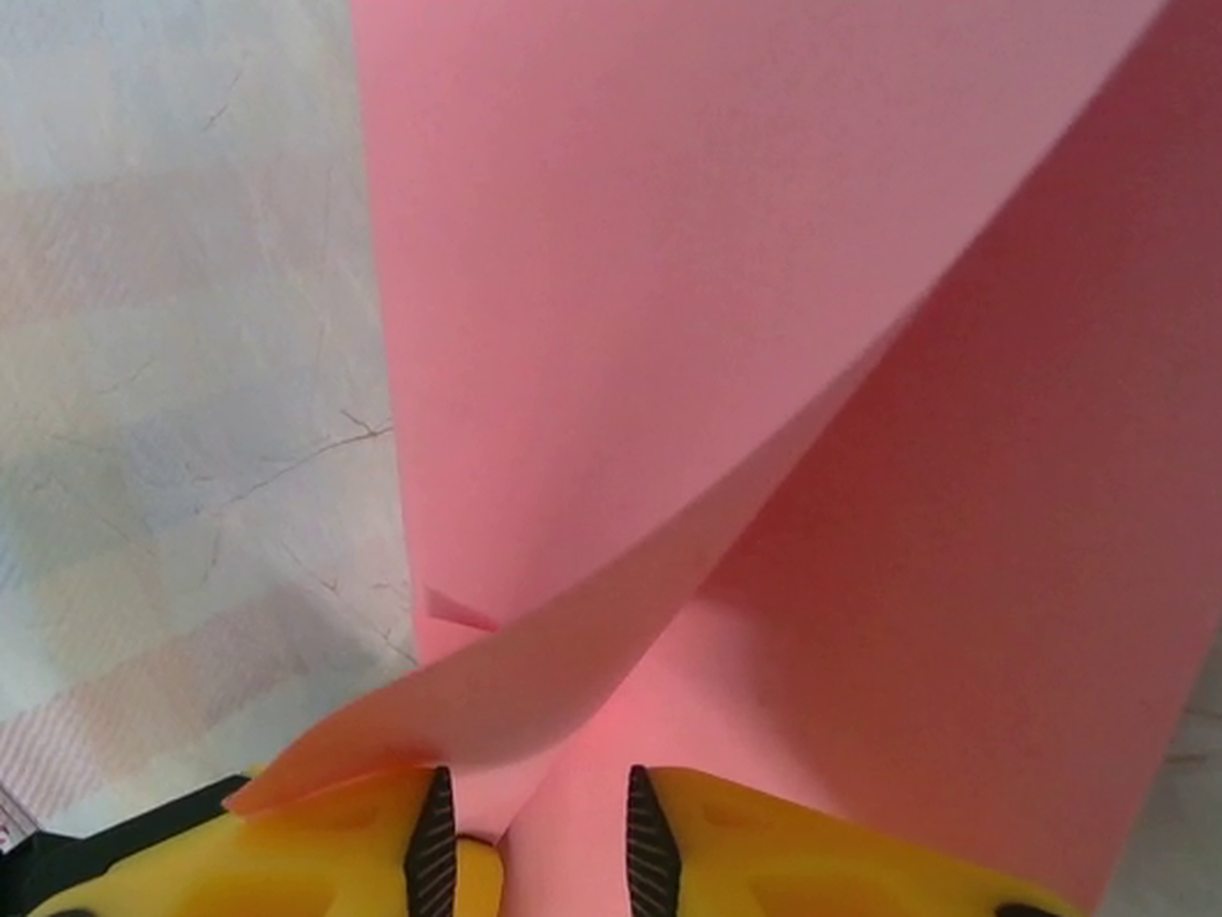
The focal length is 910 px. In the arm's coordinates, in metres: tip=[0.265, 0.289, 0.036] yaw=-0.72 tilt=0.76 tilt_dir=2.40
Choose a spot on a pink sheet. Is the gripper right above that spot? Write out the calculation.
Pink sheet: at (703, 160)
Where the gripper would land: (679, 696)
Offset right in the picture ≈ -0.001 m
Offset up in the picture ≈ 0.060 m
Picture right, in the arm's axes = (cos(yaw), sin(yaw)) = (cos(-0.72), sin(-0.72)) = (0.752, -0.659)
Picture up, in the arm's axes = (-sin(yaw), cos(yaw)) = (0.659, 0.752)
Move = offset right * picture right + offset up * picture up = -0.001 * (0.752, -0.659) + 0.060 * (0.659, 0.752) = (0.039, 0.046) m
New position = tip + move = (0.265, 0.289) + (0.039, 0.046) = (0.304, 0.335) m
Distance to move = sqrt(0.039^2 + 0.046^2) = 0.060 m
Lined up (within 0.02 m)? 0.060 >= 0.02, so no
